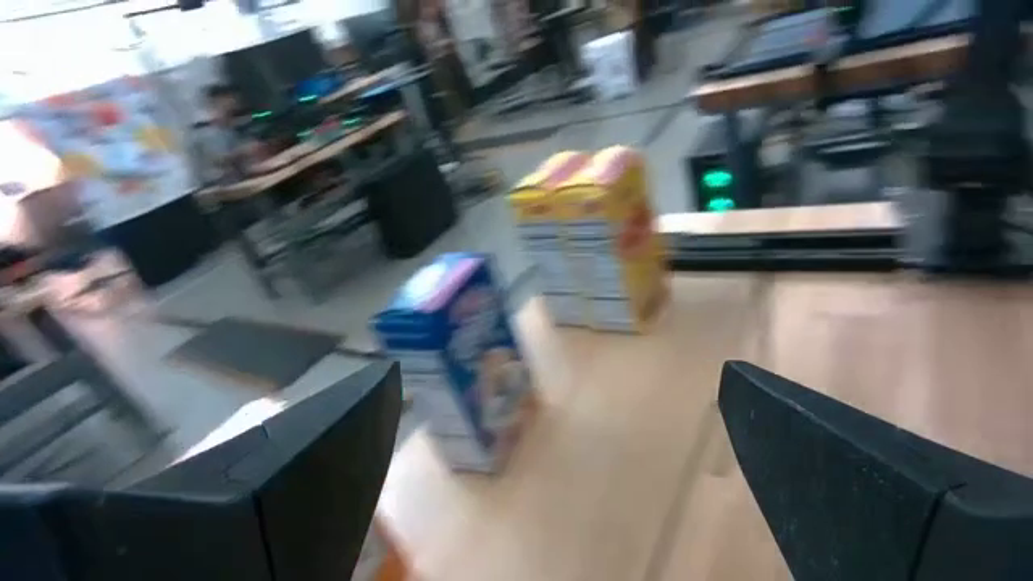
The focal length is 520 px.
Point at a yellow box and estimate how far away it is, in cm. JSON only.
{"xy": [604, 204], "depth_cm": 35.1}
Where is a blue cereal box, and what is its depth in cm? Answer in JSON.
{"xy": [443, 330], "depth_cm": 27.7}
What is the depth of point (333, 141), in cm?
349.4
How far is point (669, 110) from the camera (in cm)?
461.0
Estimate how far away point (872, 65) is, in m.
1.325
